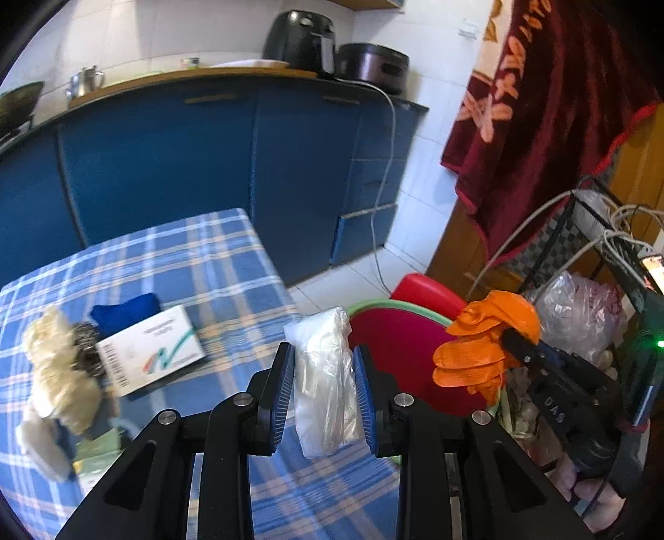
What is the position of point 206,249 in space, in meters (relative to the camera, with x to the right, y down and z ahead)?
(-0.160, -0.046, 0.316)

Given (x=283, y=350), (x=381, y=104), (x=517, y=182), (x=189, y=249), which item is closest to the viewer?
(x=283, y=350)

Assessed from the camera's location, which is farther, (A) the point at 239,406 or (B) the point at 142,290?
(B) the point at 142,290

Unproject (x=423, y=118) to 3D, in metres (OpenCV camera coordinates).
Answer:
(0.433, -0.737, 0.906)

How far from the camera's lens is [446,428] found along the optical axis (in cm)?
6.5

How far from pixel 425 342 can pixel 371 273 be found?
834 millimetres

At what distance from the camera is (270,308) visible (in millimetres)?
261

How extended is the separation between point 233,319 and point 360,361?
178 millimetres

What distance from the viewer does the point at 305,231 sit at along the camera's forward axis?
2.980ft

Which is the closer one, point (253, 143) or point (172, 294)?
point (172, 294)

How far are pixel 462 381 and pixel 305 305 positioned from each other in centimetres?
85.2

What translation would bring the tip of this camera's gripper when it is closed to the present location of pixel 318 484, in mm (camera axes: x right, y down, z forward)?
(-6, 111, 15)

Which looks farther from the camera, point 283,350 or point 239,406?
point 283,350

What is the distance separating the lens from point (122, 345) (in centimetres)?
15.8

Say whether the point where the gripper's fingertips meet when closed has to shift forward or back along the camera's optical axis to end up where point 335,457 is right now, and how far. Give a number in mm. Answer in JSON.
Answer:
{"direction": "forward", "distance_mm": 33}

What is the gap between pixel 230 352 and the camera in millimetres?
217

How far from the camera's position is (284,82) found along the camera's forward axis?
1.614 ft

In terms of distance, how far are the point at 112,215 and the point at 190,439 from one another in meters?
0.59

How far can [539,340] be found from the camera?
160mm

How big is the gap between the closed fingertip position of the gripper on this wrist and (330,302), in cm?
92.7

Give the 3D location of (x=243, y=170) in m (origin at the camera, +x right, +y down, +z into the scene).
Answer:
(-0.214, -0.296, 0.596)

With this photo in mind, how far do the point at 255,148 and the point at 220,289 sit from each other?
476 mm

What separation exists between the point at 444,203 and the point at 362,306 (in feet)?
3.01

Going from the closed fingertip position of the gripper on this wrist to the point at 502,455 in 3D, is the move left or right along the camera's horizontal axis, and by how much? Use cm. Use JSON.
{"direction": "right", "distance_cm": 5.1}

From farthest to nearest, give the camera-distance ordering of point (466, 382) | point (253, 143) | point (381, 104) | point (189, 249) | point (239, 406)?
point (381, 104) → point (253, 143) → point (189, 249) → point (466, 382) → point (239, 406)

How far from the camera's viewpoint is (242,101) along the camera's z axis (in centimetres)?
46.5

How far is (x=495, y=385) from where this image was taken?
0.18m
